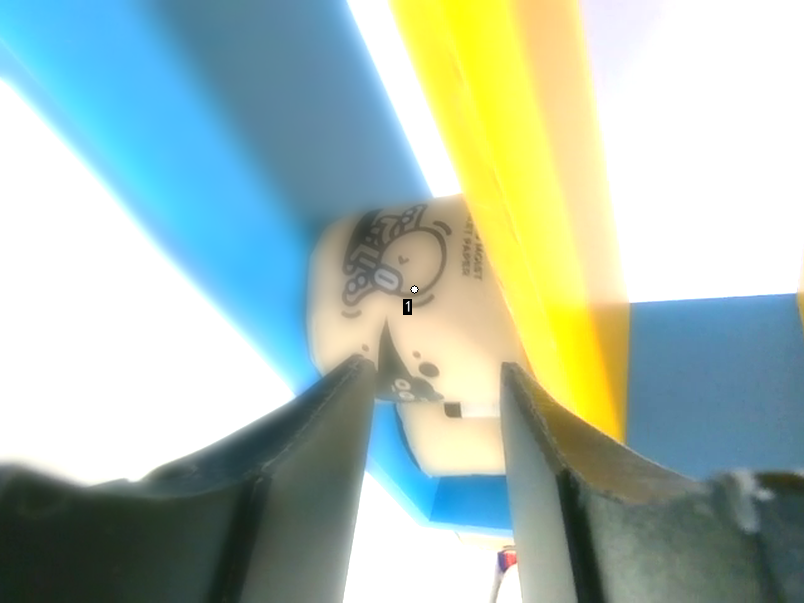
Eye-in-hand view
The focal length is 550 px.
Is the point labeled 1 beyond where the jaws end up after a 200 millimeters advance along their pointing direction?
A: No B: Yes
A
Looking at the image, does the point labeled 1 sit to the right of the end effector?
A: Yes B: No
B
